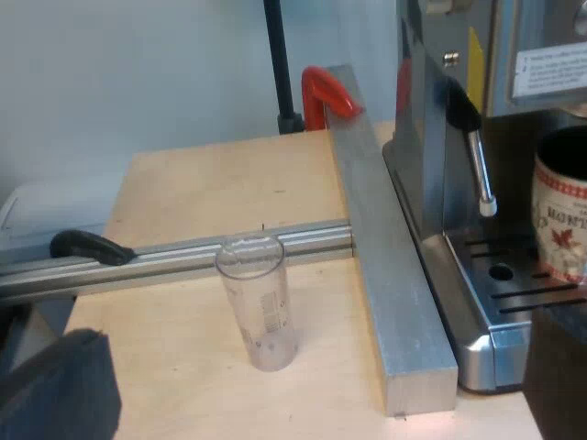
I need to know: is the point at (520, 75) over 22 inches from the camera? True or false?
false
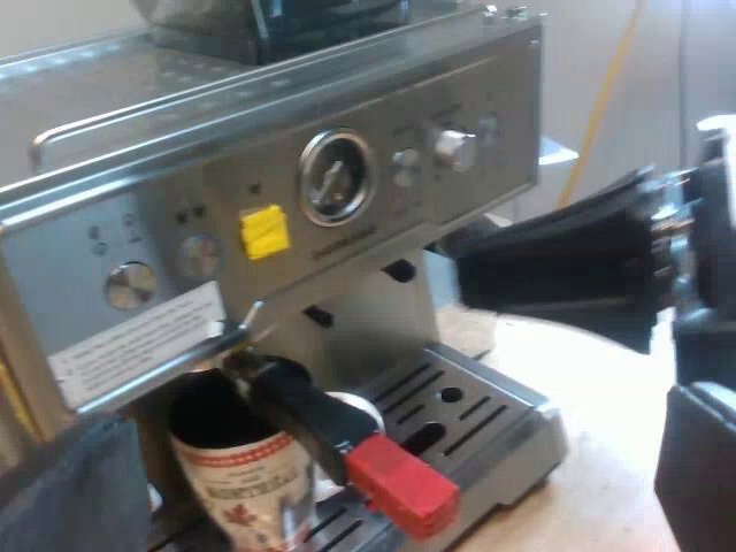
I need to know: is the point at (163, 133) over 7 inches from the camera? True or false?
true
